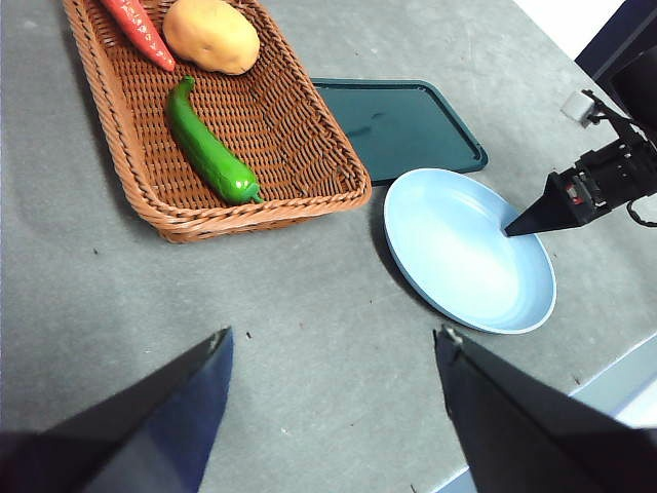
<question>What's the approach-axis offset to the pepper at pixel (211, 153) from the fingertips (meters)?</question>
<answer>0.261 meters along the approach axis.</answer>
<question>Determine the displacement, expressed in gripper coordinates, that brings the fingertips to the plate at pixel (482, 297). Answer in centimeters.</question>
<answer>Move the gripper 14.6 centimeters right, 13.8 centimeters down and 30.2 centimeters forward.</answer>
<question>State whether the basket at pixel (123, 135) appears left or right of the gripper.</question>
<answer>Confirmed: left.</answer>
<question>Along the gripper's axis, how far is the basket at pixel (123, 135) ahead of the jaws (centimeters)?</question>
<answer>21.4 centimeters ahead.</answer>
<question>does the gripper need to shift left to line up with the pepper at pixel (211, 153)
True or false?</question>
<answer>true</answer>
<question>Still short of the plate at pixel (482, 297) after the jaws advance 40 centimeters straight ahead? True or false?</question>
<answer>false</answer>
